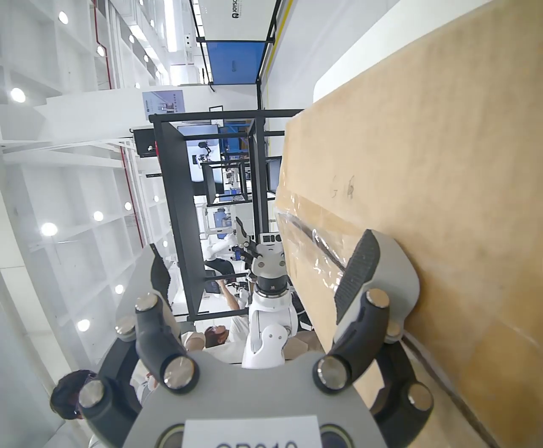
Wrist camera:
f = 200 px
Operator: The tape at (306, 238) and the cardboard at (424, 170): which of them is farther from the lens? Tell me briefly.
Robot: The tape.
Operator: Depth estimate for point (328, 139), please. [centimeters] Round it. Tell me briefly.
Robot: Maybe 15 centimeters.
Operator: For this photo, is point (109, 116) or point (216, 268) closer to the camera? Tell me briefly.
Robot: Point (216, 268) is closer.
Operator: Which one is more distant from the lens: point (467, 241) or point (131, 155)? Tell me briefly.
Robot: Point (131, 155).
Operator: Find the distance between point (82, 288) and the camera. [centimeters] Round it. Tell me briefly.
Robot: About 331 centimeters.
